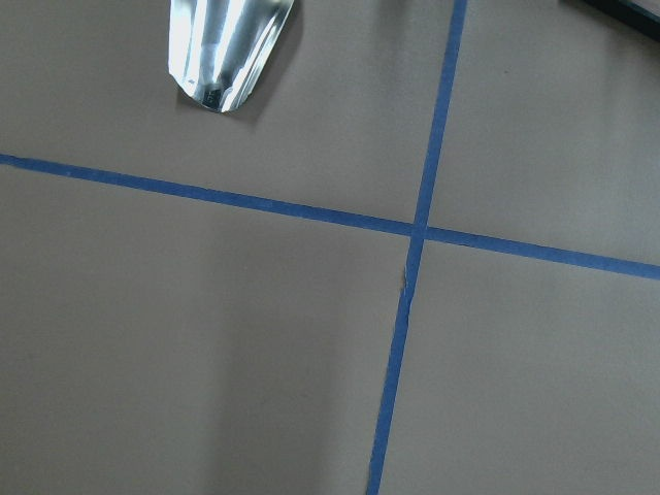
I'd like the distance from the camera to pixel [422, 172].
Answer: Roughly 36.3 cm.
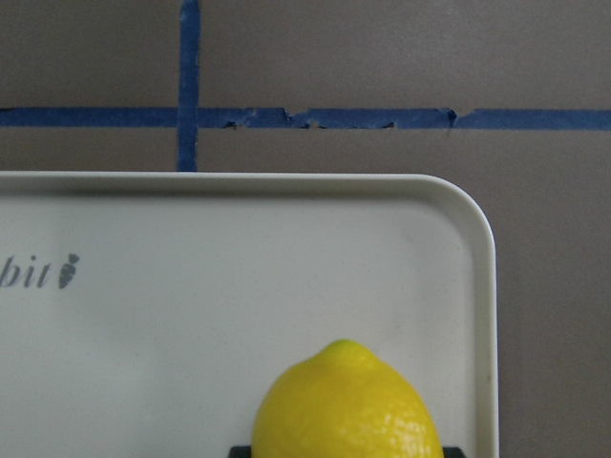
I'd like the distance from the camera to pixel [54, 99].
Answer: Roughly 21.4 cm.
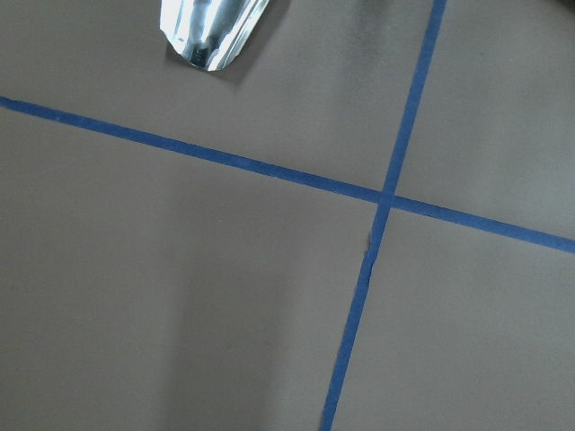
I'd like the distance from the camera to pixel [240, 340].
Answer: Roughly 34.3 cm.
